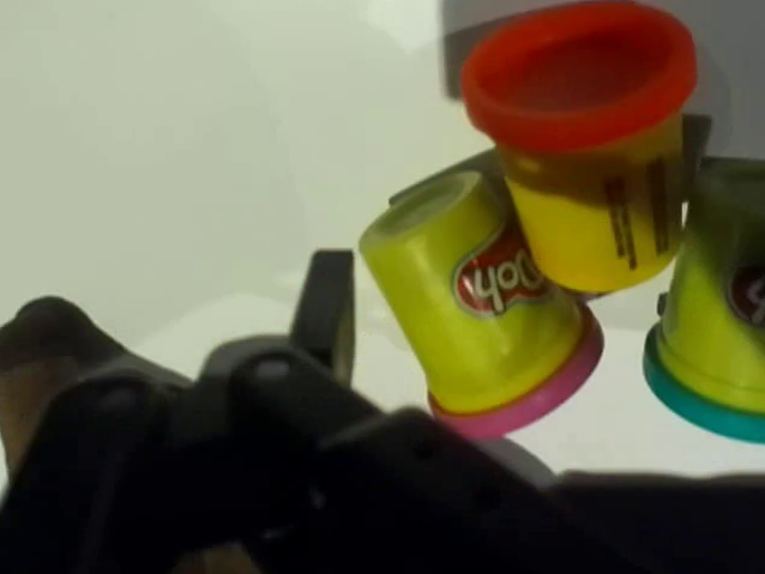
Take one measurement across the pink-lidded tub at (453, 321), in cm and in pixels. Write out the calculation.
Actual size: about 6.9 cm
Opposite edges: (400, 192), (546, 411)
Size in pixels = sqrt((546 - 400)^2 + (411 - 192)^2) = 263 px
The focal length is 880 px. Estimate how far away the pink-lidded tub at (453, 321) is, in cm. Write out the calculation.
Depth = focal length * actual size / size in pixels = 880 * 6.9 / 263 = 23.1 cm
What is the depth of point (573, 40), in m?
0.21
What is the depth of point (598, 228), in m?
0.20
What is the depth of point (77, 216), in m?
0.27
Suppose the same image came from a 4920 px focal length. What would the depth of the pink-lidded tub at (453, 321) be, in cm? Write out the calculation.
Depth = focal length * actual size / size in pixels = 4920 * 6.9 / 263 = 129.1 cm
